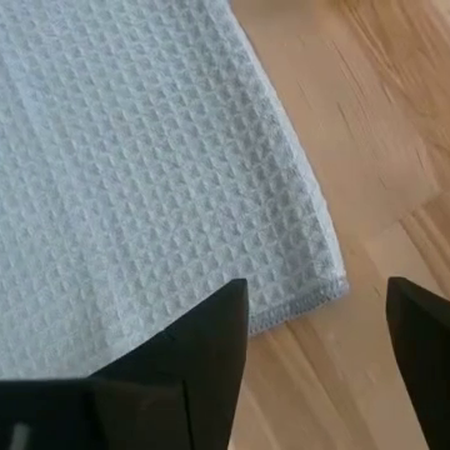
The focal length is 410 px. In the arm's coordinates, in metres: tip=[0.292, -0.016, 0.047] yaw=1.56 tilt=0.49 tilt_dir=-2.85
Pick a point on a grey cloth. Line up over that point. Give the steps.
Grey cloth: pixel (96, 185)
Spot straight below the gripper: (330, 287)
Gap right in the image: about -0.102 m
Gap up in the image: about 0.044 m
Image right, in the arm's axes = (cos(yaw), sin(yaw)) = (cos(1.56), sin(1.56)) = (0.011, 1.000)
Image up, in the arm's axes = (-sin(yaw), cos(yaw)) = (-1.000, 0.011)
Move = gap right * image right + gap up * image up = -0.102 * (0.011, 1.000) + 0.044 * (-1.000, 0.011) = (-0.045, -0.102) m
New position = tip + move = (0.292, -0.016) + (-0.045, -0.102) = (0.247, -0.118) m
Distance to move = sqrt((-0.045)^2 + (-0.102)^2) = 0.111 m
Lined up before the move (within 0.02 m)? 0.111 >= 0.02, so no
